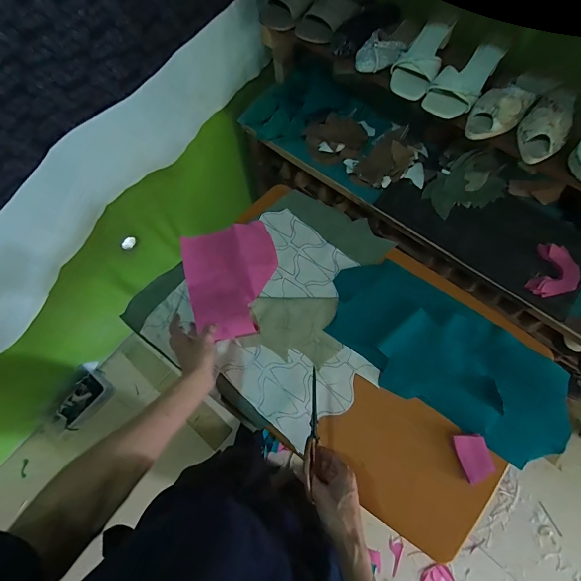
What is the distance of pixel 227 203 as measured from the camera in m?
1.309

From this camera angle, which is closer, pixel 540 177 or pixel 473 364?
pixel 473 364

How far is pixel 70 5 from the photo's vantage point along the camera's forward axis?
0.610m

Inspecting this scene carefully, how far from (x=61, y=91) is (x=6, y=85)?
95 millimetres

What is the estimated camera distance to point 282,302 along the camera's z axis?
763 millimetres

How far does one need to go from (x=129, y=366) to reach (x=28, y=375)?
1.192 feet

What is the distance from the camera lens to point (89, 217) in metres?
0.894

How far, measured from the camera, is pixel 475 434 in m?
0.657

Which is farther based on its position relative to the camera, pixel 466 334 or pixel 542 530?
pixel 542 530

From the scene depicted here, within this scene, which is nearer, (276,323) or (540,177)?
(276,323)

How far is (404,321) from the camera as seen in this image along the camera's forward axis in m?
0.729

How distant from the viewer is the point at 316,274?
0.790 m

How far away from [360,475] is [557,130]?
0.753m

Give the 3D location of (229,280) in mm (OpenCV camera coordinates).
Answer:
(-134, -21, 764)

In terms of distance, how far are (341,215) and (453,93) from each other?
336 millimetres

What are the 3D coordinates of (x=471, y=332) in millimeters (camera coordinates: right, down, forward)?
(372, 87, 714)

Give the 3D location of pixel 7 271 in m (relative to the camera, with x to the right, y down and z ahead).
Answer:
(-0.643, -0.042, 0.792)

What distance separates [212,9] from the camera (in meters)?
0.844

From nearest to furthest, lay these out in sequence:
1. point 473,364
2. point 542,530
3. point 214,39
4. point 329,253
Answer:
point 473,364 < point 329,253 < point 214,39 < point 542,530

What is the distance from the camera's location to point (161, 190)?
111.4 centimetres

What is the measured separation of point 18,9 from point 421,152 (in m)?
0.919

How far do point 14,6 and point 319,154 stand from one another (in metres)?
0.697

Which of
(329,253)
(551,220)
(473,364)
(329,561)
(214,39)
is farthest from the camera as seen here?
(551,220)
